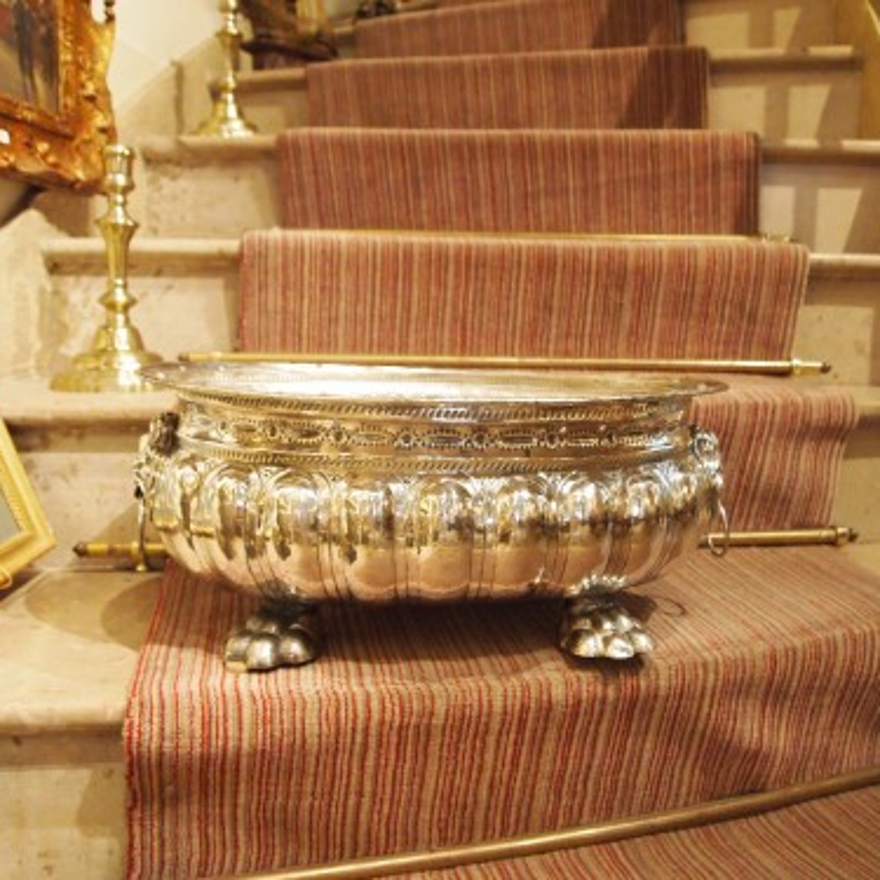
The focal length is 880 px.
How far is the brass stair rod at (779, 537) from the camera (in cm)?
97.9
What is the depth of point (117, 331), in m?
1.036
